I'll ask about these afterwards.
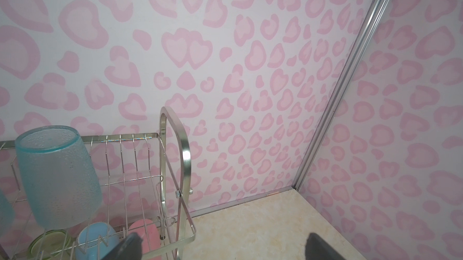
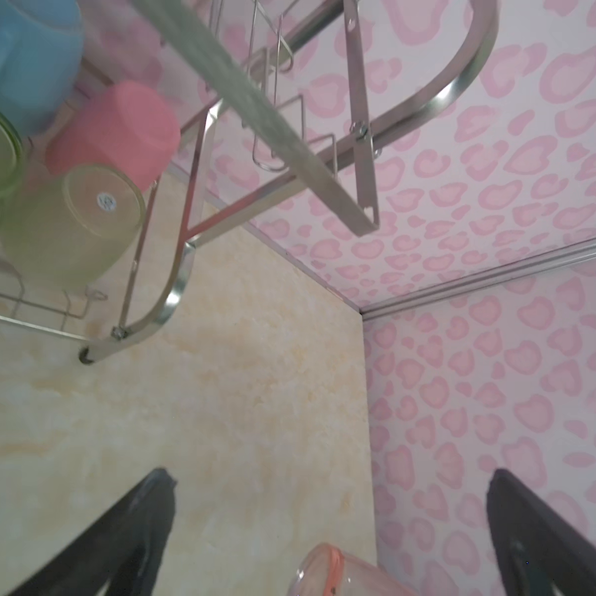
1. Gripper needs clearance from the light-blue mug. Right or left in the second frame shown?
Right.
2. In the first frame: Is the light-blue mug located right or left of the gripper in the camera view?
Left.
